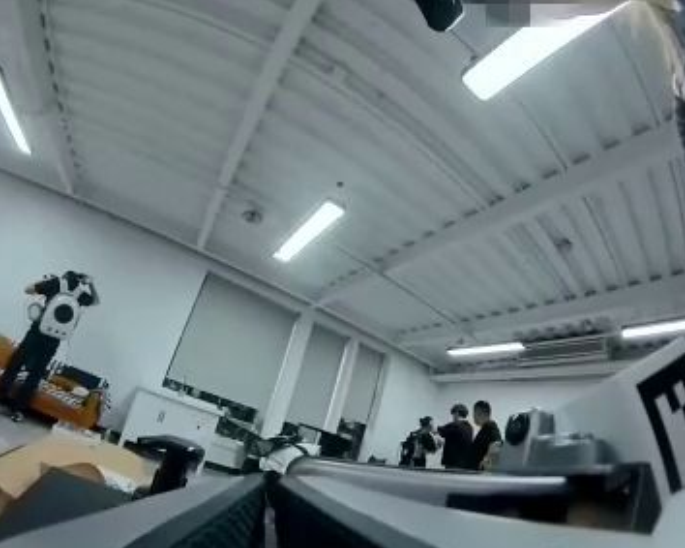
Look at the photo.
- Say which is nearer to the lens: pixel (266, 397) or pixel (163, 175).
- Pixel (163, 175)
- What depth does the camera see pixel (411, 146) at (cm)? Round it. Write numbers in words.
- Two hundred seventeen centimetres
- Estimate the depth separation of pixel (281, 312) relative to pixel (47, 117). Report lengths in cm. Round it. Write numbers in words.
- Two hundred fifty centimetres
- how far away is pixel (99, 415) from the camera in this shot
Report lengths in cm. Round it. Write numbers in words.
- Two hundred three centimetres
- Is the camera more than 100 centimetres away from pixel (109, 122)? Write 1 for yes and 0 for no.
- 1
